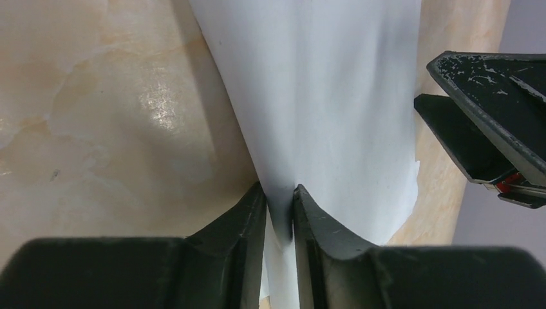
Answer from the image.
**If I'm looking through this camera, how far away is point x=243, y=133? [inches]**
5.3 inches.

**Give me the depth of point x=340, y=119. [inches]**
7.0 inches.

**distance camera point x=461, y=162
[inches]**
8.7 inches.

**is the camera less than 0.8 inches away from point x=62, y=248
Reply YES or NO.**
NO.

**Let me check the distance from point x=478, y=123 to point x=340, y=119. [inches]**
2.9 inches.

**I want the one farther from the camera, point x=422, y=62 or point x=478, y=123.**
Point x=422, y=62.

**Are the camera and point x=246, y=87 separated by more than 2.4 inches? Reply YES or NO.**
YES.

